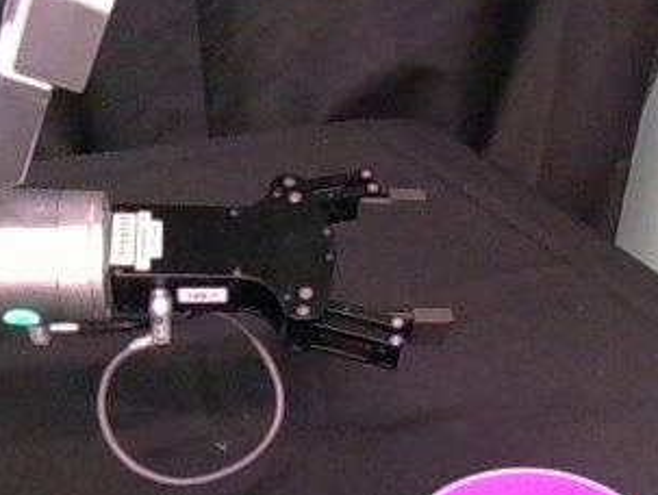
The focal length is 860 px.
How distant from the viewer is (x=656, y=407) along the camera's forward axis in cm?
48.6

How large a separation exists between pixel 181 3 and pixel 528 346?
46.5cm

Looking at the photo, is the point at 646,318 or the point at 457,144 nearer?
the point at 646,318

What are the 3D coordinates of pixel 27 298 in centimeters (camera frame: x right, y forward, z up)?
(-12.2, 37.5, -2.3)

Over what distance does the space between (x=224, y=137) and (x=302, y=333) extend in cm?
53.1

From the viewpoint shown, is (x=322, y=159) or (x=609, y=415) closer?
(x=609, y=415)

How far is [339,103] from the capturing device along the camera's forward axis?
88.4 cm

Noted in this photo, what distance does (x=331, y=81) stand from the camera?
87.2cm

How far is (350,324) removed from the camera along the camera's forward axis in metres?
0.38

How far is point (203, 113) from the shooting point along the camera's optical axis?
87.2 cm

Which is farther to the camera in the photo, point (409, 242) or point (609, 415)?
point (409, 242)

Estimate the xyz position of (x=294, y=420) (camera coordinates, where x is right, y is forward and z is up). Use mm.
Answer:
(-19, 482, -97)

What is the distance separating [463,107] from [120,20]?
13.12 inches

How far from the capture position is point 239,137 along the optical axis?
84.7cm

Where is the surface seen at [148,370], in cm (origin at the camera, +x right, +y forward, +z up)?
(-10.4, 52.2, -7.3)

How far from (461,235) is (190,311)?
332 mm

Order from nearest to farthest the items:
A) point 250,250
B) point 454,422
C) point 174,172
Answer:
point 250,250 < point 454,422 < point 174,172

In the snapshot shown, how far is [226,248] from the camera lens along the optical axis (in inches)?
15.56

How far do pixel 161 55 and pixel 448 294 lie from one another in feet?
1.27

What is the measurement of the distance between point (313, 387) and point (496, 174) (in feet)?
1.16

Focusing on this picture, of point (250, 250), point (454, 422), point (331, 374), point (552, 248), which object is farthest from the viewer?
point (552, 248)

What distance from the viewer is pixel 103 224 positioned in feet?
1.25

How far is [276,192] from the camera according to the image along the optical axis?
0.42 m
